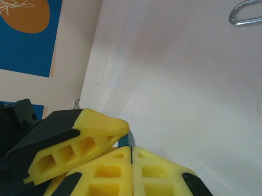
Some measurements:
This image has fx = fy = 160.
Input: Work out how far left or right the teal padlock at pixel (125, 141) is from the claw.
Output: Left: 0.5 centimeters.
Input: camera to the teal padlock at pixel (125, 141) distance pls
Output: Roughly 10.4 centimeters.
